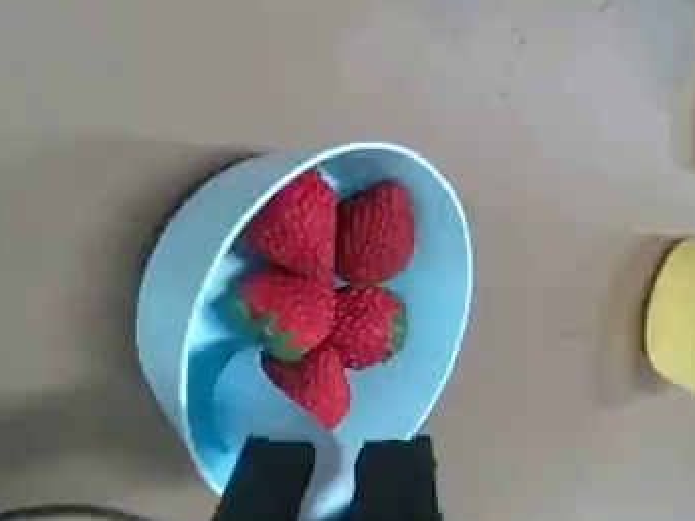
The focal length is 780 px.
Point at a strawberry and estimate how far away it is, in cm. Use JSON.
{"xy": [374, 221], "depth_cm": 25.5}
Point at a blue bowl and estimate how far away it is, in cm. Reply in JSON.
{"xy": [186, 334], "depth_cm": 19.4}
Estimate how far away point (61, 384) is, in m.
0.226
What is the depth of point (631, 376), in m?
0.533
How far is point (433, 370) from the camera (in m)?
0.285
